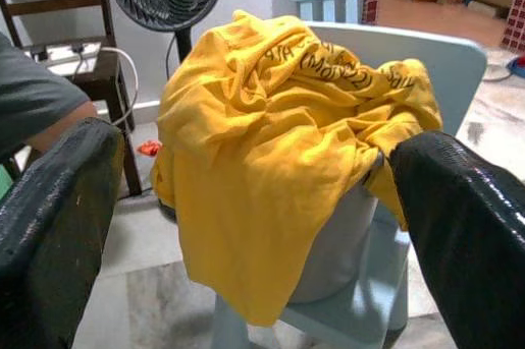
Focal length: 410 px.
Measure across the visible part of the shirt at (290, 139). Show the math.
Actual size ≈ 38.1 cm
Edges: (233, 305), (324, 44)
Size in pixels = √((324 − 233)² + (305 − 44)²) = 276 px
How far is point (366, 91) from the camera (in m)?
0.546
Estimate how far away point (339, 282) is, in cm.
66.5
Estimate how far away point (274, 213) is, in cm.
47.0
